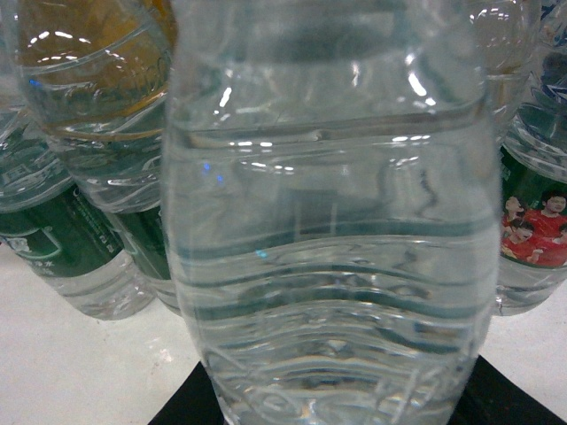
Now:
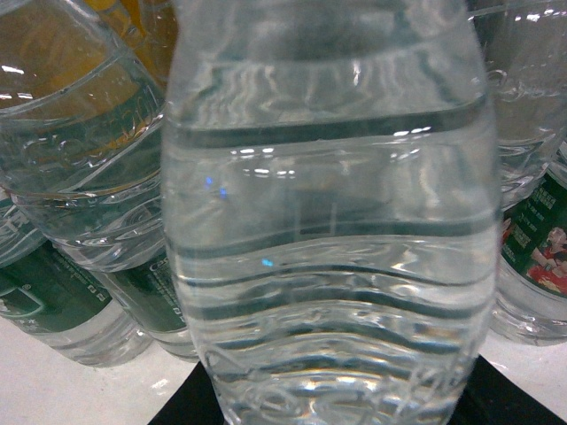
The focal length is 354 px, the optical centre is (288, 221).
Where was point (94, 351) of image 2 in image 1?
[99, 301]
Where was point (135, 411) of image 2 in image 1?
[133, 358]
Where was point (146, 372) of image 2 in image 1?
[145, 326]
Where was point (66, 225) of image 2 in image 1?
[92, 167]
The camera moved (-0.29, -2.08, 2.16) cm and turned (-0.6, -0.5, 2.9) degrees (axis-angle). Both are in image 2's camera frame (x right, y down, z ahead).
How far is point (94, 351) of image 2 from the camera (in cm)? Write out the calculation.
In image 1: (99, 301)
Lens distortion: small
With the camera's turn undone = (99, 301) rotated by (0.6, 0.5, -2.9) degrees = (108, 306)
Parallax in y = 306 - 351 = -45 px
Pixels from centre = 306 - 221 = 85 px
Depth = (focal length * move down - pixels from centre * move ahead) / parallax = (354 * (-2.08) - 85 * 2.16) / (-45) = (-736.32 - 183.6) / (-45) = -919.92 / (-45) = 20.4 cm
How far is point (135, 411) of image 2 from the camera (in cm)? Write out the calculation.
In image 1: (133, 358)
Lens distortion: small
With the camera's turn undone = (133, 358) rotated by (0.6, 0.5, -2.9) degrees = (144, 361)
Parallax in y = 361 - 411 = -50 px
Pixels from centre = 361 - 221 = 140 px
Depth = (focal length * move down - pixels from centre * move ahead) / parallax = (354 * (-2.08) - 140 * 2.16) / (-50) = (-736.32 - 302.4) / (-50) = -1038.72 / (-50) = 20.8 cm
